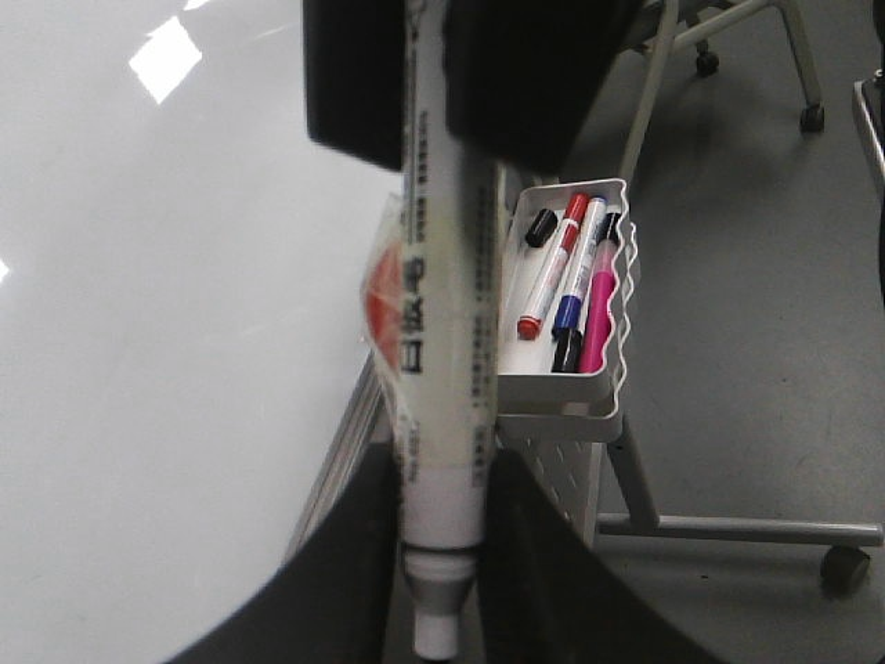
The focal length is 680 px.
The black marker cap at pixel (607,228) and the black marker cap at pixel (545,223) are 50 mm apart.
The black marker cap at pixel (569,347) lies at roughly 445 mm from the camera.
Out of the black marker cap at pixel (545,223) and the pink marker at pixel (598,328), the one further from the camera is the black marker cap.
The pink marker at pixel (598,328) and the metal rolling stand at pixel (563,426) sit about 71 mm from each other.
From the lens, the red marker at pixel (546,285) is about 493 mm away.
